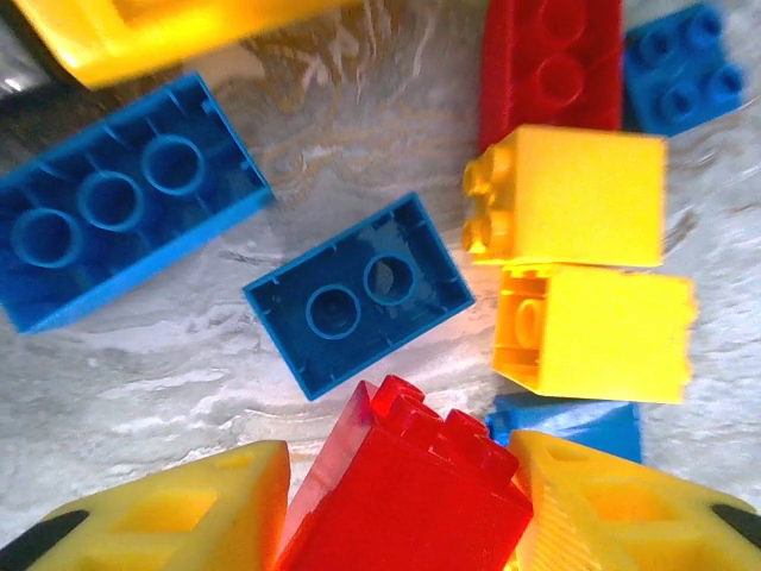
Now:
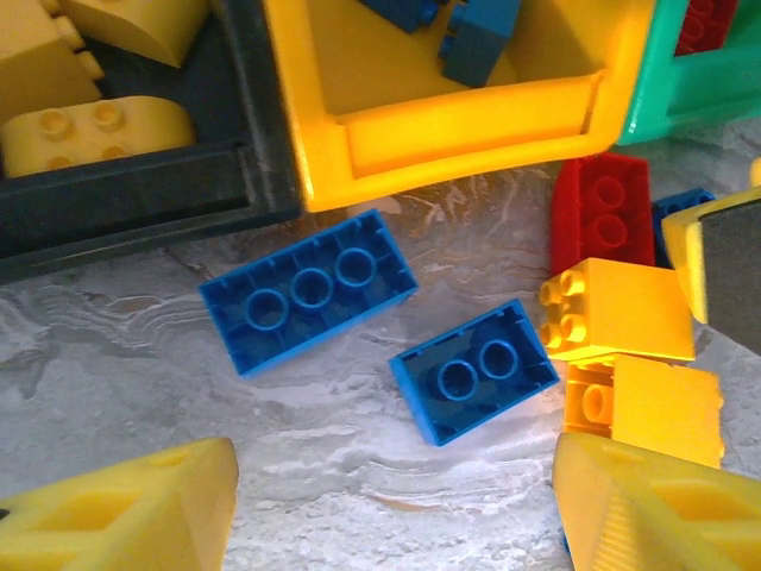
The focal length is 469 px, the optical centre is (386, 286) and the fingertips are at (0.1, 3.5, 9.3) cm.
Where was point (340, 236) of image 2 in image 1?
[155, 119]
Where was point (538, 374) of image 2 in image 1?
[451, 291]
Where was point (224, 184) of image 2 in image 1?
out of view
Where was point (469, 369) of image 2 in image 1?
[350, 295]
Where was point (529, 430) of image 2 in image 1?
[450, 355]
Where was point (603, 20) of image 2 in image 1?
out of view
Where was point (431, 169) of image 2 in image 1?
[267, 1]
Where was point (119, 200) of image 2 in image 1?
out of view
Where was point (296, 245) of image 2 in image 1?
[84, 139]
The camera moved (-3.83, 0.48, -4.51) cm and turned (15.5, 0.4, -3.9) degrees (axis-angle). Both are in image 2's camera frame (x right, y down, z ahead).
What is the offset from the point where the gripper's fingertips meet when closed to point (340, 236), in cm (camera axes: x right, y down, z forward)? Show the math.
In image 1: (155, 119)
Lens distortion: small
With the camera's turn undone = (155, 119) rotated by (-15.5, -0.4, 3.9) degrees = (172, 238)
Shift in x = 172 − 340 = -168 px
Pixels from centre = 172 − 386 = -214 px
Depth = (focal length × move right − pixels from centre × move ahead) / shift = (469 × (-3.83) − (-214) × (-4.51)) / (-168) = (-1796.27 − 965.14) / (-168) = -2761.41 / (-168) = 16.4 cm
Right of the camera = (x − centre x) × depth / focal length = (340 − 386) × 16.4 / 469 = -1.6 cm
Down from the camera = (y − centre y) × depth / focal length = (236 − 286) × 16.4 / 469 = -1.7 cm
Offset = (right, down, depth) − fingertips = (-1.6, -1.7, 16.4) − (0.1, 3.5, 9.3) = (-1.7, -5.2, 7.1) cm
Between the fingers? no
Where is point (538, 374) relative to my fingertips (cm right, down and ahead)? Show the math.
In image 1: (451, 291)
Lens distortion: small
With the camera's turn undone = (451, 291) rotated by (-15.5, -0.4, 3.9) degrees = (445, 426)
Shift in x = 445 − 538 = -93 px
Pixels from centre = 445 − 386 = 59 px
Depth = (focal length × move right − pixels from centre × move ahead) / shift = (469 × (-3.83) − 59 × (-4.51)) / (-93) = (-1796.27 − (-266.09)) / (-93) = -1530.18 / (-93) = 16.5 cm
Right of the camera = (x − centre x) × depth / focal length = (538 − 386) × 16.5 / 469 = 5.3 cm
Down from the camera = (y − centre y) × depth / focal length = (374 − 286) × 16.5 / 469 = 3.1 cm
Offset = (right, down, depth) − fingertips = (5.3, 3.1, 16.5) − (0.1, 3.5, 9.3) = (5.2, -0.4, 7.2) cm
Between the fingers? no
